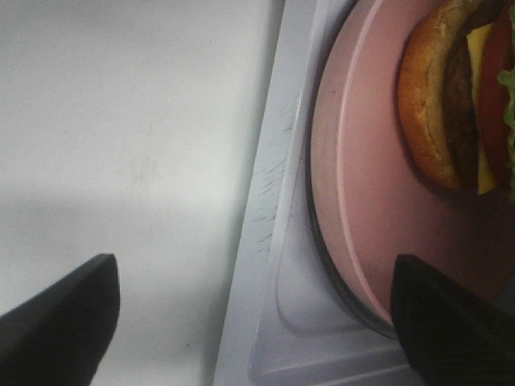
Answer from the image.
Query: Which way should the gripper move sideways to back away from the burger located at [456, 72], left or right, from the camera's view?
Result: Left
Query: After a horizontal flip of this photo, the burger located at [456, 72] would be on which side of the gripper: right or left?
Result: Left
